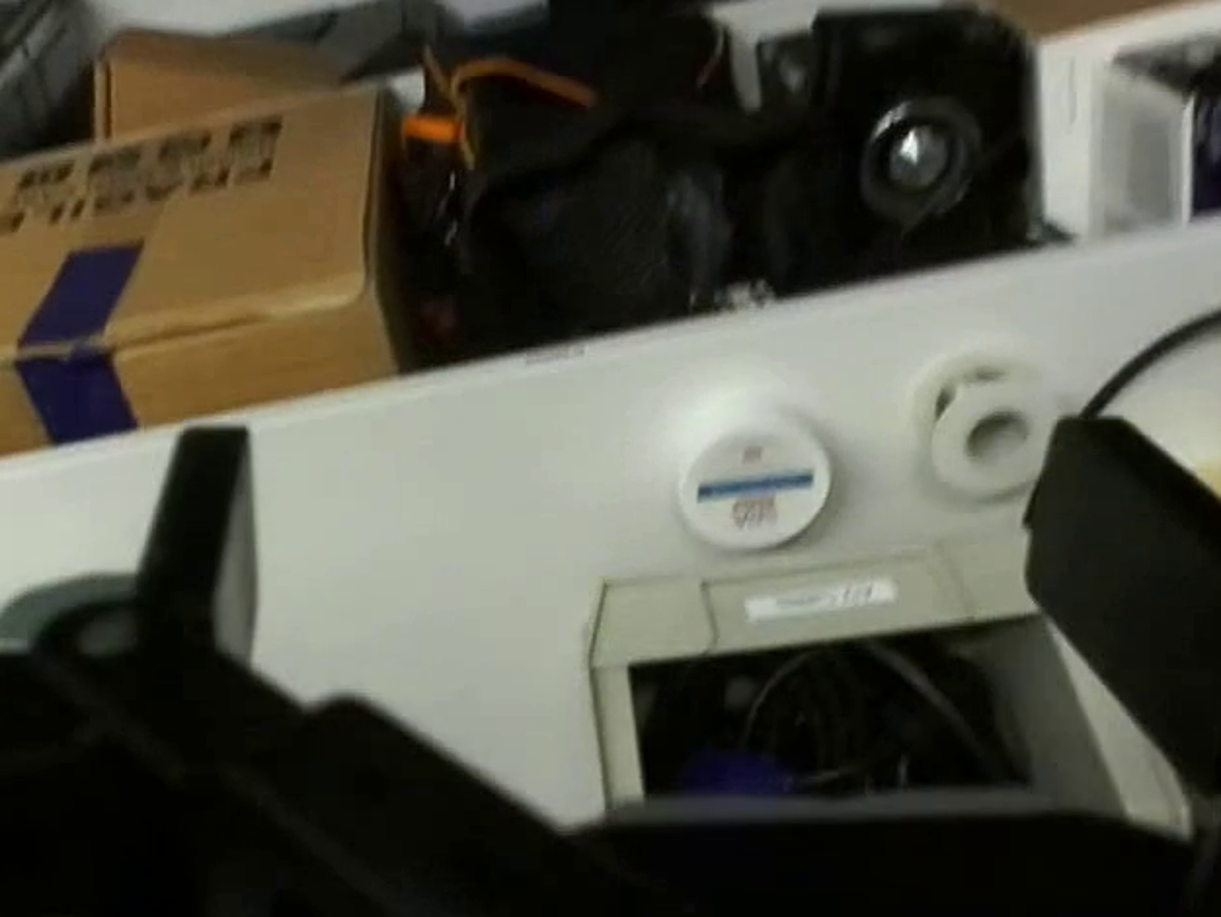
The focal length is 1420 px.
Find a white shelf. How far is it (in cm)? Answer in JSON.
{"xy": [435, 551], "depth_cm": 66.1}
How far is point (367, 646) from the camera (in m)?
0.684
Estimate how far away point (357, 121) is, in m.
0.953
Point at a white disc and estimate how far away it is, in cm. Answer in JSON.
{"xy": [755, 478], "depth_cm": 62.9}
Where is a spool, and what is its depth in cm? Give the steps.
Location: (958, 424)
Edge pixels: (950, 494), (1019, 366)
Apparent size = sqrt((1019 - 950)^2 + (494 - 366)^2) = 145 px
Actual size ≈ 6.4 cm
Depth = focal length * actual size / apparent size = 1420 * 6.4 / 145 = 62.7 cm
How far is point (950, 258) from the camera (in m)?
0.840
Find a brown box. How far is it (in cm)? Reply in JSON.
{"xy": [238, 260], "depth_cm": 80.6}
